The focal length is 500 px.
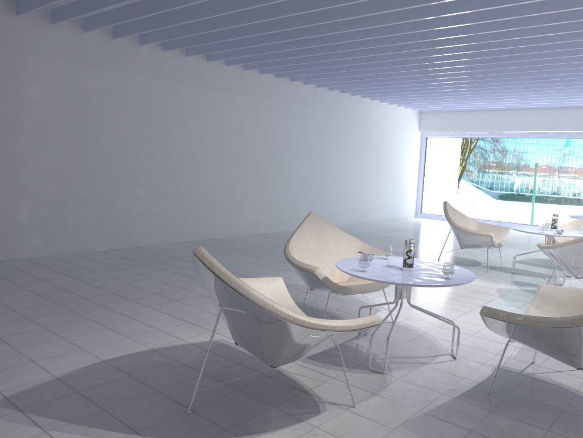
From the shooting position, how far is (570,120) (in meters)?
9.66

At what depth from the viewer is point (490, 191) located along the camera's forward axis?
1247 centimetres

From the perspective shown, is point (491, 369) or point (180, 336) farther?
point (180, 336)

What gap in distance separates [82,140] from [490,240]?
4.75 meters

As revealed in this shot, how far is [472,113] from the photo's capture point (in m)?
10.9

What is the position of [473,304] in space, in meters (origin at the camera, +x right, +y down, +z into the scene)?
(1.57, 0.74, 4.36)

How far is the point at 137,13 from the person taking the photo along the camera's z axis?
16.0ft

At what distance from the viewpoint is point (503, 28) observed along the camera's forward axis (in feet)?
15.4

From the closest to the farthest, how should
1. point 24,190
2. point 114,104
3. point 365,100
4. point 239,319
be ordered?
point 239,319
point 24,190
point 114,104
point 365,100

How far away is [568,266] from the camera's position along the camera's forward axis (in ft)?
15.2

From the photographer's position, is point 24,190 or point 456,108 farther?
point 456,108

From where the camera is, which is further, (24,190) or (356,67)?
(356,67)

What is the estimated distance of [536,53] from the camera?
5793 mm

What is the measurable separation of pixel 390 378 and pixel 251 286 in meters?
0.91

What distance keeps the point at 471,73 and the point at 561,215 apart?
609 centimetres

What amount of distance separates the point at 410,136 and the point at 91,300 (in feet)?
29.5

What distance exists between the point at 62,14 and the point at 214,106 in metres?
2.36

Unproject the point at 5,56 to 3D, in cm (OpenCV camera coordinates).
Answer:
(-283, -161, 501)

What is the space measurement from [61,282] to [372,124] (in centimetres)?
722

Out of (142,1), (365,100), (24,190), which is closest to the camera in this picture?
(142,1)

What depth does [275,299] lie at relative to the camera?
283 centimetres

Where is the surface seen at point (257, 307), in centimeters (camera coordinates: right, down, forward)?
(-14, 36, 208)

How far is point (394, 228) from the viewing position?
31.6 feet
